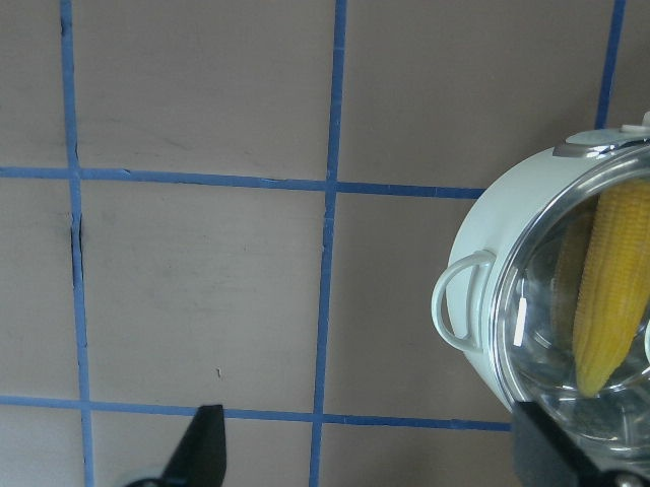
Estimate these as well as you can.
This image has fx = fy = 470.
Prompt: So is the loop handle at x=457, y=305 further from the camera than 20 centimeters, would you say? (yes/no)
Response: yes

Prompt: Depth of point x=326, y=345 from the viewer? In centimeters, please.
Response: ~47 centimeters

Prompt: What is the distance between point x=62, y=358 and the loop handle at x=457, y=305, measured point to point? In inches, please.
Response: ~15 inches

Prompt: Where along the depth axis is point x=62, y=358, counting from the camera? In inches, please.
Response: ~19 inches

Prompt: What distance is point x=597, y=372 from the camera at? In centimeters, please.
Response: ~38 centimeters

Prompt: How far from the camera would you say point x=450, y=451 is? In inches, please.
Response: ~19 inches

